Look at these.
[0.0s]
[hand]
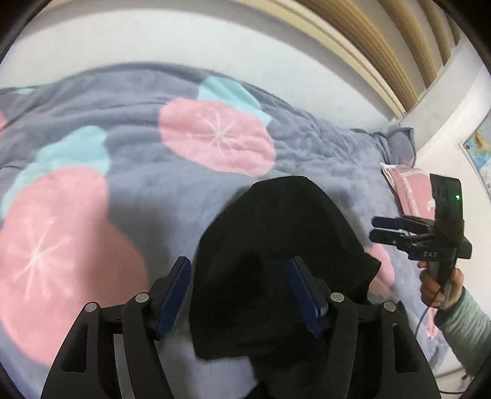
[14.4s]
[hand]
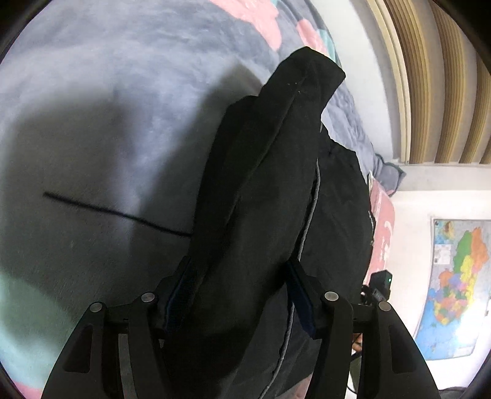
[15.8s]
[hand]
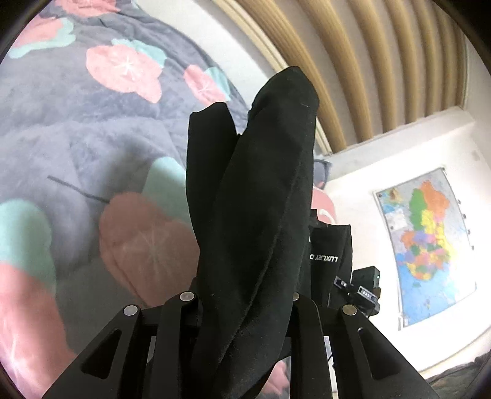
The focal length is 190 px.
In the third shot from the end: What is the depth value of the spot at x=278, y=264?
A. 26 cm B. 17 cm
B
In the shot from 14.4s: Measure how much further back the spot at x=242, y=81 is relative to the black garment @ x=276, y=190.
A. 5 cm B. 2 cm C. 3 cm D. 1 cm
A
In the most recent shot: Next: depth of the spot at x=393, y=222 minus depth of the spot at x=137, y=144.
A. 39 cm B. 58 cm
B
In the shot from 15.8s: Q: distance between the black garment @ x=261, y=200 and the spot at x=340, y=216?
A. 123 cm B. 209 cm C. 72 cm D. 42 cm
A
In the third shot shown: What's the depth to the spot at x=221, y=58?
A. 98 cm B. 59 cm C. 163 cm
B
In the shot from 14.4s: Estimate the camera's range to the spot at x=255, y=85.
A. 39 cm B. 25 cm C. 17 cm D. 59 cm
C
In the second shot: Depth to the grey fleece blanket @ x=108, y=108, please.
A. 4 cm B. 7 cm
B
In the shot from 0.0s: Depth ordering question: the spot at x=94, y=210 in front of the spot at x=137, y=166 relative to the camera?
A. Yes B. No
A
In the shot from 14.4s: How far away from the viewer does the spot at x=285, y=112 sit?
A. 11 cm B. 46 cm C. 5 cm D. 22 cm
A
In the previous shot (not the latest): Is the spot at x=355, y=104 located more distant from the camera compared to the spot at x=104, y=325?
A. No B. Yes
B
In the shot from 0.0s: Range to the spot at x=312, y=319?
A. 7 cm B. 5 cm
A
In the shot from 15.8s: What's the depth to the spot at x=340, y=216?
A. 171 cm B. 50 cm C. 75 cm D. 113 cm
D
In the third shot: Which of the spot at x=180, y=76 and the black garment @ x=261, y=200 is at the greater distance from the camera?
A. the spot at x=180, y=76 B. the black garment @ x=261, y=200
A
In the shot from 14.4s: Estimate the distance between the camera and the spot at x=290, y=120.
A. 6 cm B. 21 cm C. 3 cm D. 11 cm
D
